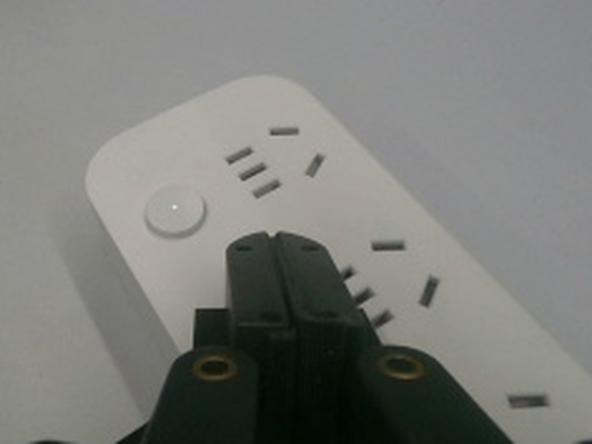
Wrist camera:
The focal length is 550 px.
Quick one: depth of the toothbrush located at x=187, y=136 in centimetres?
Not in the image.
The round power button located at x=174, y=211 — depth in centimetres?
Approx. 13.2 centimeters.
